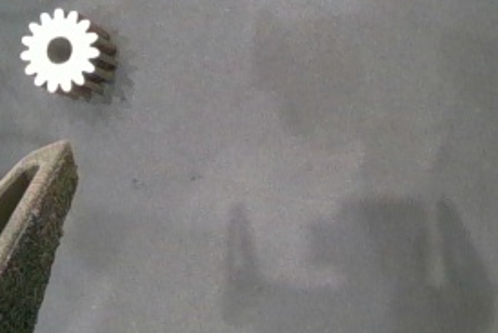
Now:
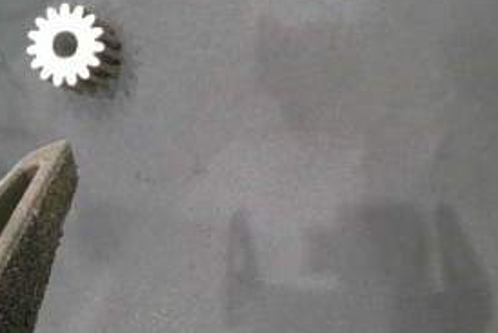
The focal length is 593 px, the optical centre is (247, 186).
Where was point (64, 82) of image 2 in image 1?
[59, 89]
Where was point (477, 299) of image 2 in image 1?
[477, 306]
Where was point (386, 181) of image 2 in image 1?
[385, 186]
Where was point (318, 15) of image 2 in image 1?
[316, 19]
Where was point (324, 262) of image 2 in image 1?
[323, 269]
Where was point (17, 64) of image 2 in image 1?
[11, 70]
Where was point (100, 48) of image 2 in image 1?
[95, 53]
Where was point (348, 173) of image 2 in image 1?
[346, 179]
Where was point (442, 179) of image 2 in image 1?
[442, 184]
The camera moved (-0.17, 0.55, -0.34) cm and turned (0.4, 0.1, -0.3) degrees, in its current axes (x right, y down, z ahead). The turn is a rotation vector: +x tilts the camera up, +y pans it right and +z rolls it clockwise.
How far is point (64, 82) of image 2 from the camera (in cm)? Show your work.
In image 1: (59, 89)
Lens distortion: small
Corrected for the turn = (59, 89) rotated by (-0.4, -0.1, 0.3) degrees = (59, 92)
Disparity in y = 92 - 82 = 10 px
Pixels from centre = 92 - 186 = -94 px
Depth = (focal length · move down - pixels from centre · move ahead) / disparity = (593 · 0.55 - (-94) · (-0.34)) / 10 = (326.15 - 31.96) / 10 = 294.19 / 10 = 29.4 cm
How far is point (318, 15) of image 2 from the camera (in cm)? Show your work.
In image 1: (316, 19)
Lens distortion: small
Corrected for the turn = (316, 19) rotated by (-0.4, -0.1, 0.3) degrees = (316, 24)
Disparity in y = 24 - 15 = 9 px, too small to triangulate
Depth by eye ≈ 30.0 cm
